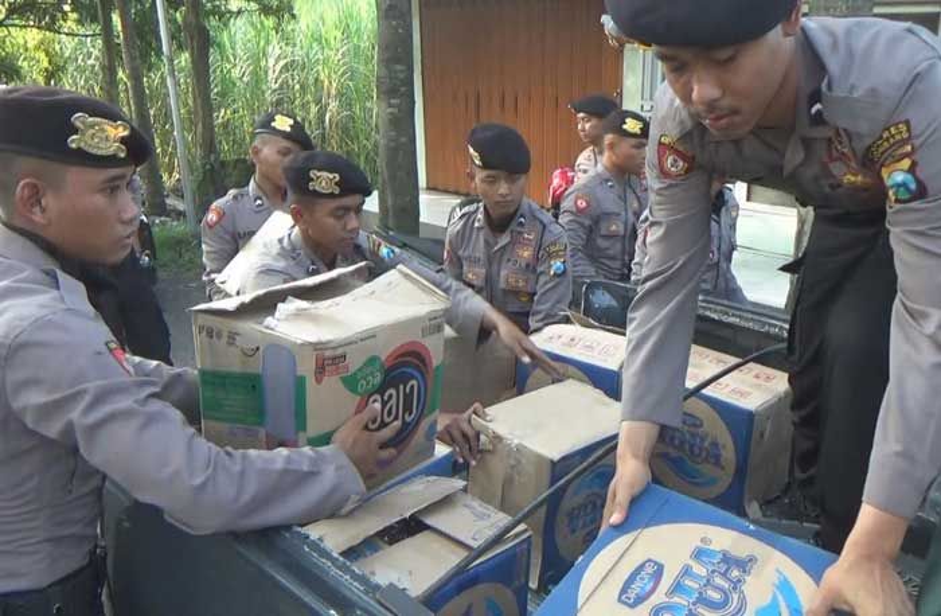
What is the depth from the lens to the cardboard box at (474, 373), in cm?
245.9
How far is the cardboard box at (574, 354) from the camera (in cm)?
236.9
